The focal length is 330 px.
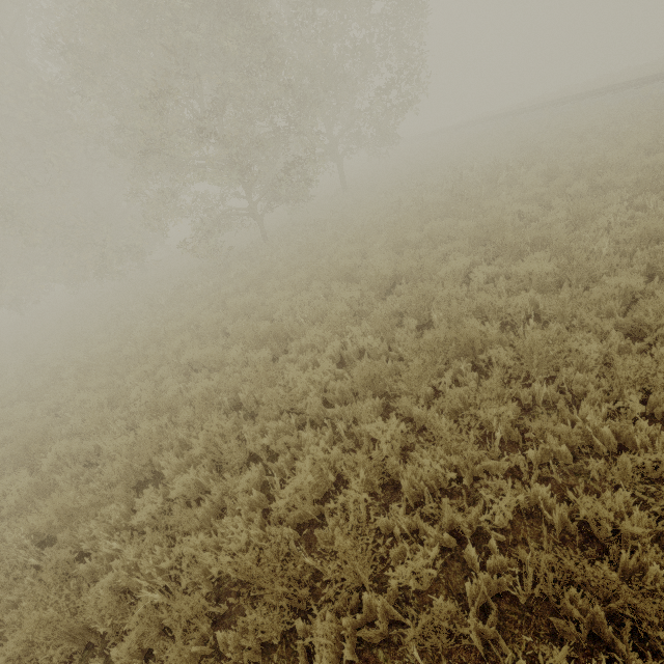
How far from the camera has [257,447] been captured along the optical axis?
4.92 metres

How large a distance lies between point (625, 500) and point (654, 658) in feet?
3.43

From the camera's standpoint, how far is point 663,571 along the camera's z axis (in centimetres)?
235

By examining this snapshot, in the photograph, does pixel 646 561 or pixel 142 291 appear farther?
pixel 142 291

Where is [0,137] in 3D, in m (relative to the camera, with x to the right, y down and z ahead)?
(-13.78, -8.09, 13.80)

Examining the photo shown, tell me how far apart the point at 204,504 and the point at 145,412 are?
340cm

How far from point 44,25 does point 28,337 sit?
1558 centimetres

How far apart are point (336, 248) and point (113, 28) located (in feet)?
32.3

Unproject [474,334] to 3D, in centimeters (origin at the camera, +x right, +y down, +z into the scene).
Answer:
(207, 4, 482)

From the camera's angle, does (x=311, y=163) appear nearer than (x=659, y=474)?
No

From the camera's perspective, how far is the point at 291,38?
45.4 ft

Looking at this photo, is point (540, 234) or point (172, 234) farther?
point (172, 234)

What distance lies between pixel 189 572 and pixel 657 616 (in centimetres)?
421

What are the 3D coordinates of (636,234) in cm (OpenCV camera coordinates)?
(538, -171, 587)

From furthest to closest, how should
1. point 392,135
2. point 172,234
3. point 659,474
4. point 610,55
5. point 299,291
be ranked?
1. point 610,55
2. point 172,234
3. point 392,135
4. point 299,291
5. point 659,474

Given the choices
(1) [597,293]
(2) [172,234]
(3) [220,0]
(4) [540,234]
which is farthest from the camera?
(2) [172,234]

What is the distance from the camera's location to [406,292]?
7051 mm

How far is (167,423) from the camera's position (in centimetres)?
588

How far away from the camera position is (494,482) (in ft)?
11.5

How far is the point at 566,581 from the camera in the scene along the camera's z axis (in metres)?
2.53

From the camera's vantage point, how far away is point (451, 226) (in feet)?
33.6
